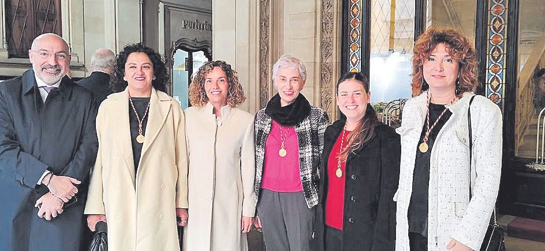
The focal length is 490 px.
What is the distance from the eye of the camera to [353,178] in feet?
8.66

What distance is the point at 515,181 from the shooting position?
5367 mm

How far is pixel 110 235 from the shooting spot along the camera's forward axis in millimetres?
3059

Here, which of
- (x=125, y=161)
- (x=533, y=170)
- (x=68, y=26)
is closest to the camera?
(x=125, y=161)

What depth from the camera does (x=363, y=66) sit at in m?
6.25

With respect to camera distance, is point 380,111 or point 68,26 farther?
point 68,26

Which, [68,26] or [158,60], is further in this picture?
[68,26]

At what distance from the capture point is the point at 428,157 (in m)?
2.39

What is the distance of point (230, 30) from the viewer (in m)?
6.83

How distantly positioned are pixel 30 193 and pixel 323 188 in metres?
1.80

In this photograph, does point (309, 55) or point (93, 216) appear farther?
point (309, 55)

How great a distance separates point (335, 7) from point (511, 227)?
10.7 ft

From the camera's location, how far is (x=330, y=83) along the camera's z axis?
6.30 meters

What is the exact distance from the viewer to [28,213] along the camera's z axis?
3061mm

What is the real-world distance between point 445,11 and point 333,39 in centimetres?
137

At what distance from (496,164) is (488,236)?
37 cm

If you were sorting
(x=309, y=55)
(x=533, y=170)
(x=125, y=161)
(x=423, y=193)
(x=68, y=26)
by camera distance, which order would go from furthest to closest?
1. (x=68, y=26)
2. (x=309, y=55)
3. (x=533, y=170)
4. (x=125, y=161)
5. (x=423, y=193)

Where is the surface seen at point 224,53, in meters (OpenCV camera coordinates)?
(-0.67, -1.00, 6.89)

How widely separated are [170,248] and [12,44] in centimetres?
623

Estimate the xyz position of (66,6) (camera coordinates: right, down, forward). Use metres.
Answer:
(-3.55, -2.05, 8.45)

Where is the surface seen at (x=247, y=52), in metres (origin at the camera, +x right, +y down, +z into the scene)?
(-0.34, -0.99, 6.64)

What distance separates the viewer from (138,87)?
312cm

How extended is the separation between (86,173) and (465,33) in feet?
14.3
